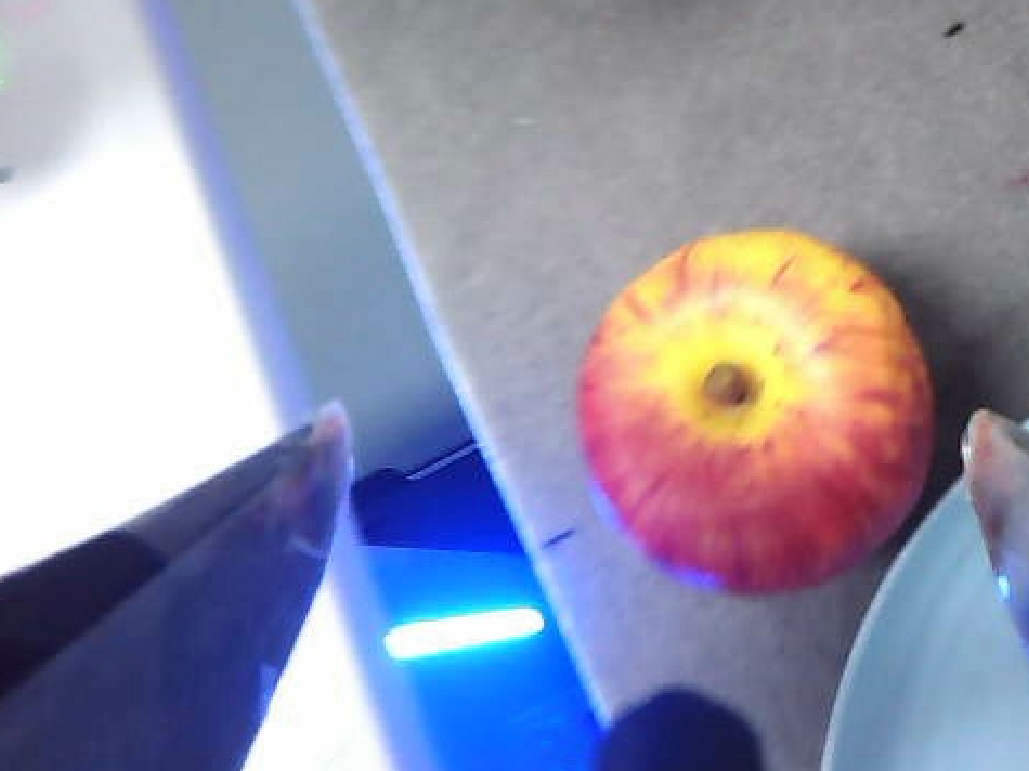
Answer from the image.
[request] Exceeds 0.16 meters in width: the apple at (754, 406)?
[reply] no
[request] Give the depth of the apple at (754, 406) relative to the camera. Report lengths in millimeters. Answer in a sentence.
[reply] The depth of the apple at (754, 406) is 178 millimeters.
